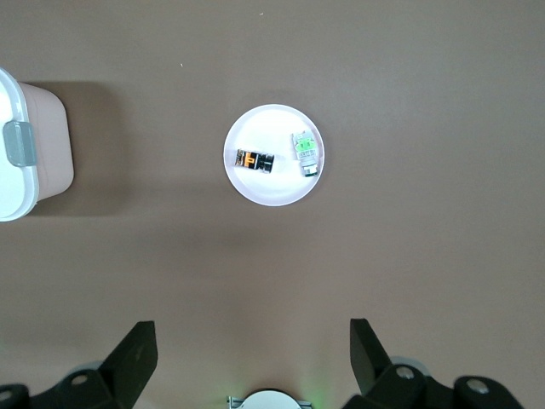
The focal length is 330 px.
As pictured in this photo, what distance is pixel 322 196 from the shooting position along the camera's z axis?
627 mm

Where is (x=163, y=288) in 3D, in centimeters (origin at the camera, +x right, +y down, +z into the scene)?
(-23.2, 17.2, 68.4)

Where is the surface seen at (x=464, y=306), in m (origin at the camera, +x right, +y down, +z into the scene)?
(0.381, 0.202, 0.656)

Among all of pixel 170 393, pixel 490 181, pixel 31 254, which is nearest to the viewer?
pixel 490 181

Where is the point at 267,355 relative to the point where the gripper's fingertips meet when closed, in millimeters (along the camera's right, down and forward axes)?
(-4, 261, 540)

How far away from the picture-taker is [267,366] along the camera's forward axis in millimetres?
709

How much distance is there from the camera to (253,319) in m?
0.687

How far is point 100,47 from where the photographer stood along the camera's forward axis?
23.34 inches

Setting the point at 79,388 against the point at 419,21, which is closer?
the point at 79,388

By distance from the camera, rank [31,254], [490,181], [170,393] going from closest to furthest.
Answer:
1. [490,181]
2. [31,254]
3. [170,393]

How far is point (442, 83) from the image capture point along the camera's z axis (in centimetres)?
57.4

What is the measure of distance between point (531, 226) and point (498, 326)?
0.214 m

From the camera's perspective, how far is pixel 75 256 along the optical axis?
68.1 cm

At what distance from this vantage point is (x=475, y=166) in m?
0.599

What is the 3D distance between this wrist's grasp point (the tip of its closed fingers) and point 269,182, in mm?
469

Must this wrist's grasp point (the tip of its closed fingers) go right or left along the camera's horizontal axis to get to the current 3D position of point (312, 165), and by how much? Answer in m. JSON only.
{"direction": "right", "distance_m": 0.080}

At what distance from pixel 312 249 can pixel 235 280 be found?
6.71 inches

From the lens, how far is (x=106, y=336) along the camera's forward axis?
0.716 m

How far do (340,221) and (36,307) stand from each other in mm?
677

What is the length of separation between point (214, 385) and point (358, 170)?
0.559 meters

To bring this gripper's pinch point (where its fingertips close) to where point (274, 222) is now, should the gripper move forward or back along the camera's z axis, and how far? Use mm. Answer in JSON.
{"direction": "forward", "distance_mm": 479}

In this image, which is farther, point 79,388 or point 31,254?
point 31,254

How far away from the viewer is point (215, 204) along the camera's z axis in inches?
25.25

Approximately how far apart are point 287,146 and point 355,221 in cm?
19.2

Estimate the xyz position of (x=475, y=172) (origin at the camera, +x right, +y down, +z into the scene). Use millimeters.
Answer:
(370, -61, 602)

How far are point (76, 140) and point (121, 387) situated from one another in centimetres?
63.9

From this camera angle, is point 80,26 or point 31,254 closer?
point 80,26
